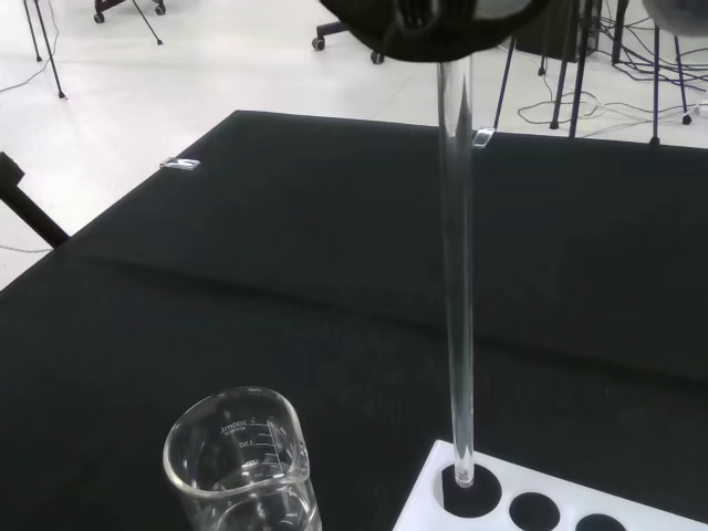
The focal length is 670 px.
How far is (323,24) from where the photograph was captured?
3.43 m

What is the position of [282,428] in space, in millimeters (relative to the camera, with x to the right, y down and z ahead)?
(-40, 87, 362)

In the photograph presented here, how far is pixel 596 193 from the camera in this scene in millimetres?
657

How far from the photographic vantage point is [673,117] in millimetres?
2346

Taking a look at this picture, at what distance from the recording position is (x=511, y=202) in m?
0.66

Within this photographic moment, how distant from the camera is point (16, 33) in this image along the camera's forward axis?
12.648 feet

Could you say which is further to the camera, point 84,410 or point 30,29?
point 30,29

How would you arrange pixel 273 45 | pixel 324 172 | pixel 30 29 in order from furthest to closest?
pixel 30 29 → pixel 273 45 → pixel 324 172

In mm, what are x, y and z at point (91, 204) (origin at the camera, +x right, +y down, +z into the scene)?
(-879, -207, 2250)

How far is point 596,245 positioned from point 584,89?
222.1 cm

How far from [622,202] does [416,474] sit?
1.170 ft

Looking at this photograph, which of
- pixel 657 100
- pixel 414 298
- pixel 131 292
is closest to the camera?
pixel 414 298

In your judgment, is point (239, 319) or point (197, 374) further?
point (239, 319)

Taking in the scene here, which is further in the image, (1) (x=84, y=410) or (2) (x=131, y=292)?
(2) (x=131, y=292)

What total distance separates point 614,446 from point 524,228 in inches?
9.72

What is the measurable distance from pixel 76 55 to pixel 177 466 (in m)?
3.62

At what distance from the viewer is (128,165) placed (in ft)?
8.02

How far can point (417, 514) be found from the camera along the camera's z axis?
30.2cm

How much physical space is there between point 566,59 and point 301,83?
1122 millimetres

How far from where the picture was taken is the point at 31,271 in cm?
65.4

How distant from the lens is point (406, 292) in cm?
56.6

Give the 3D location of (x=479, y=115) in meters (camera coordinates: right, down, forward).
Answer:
(0.444, -0.549, 2.460)

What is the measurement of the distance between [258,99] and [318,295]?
238.4cm
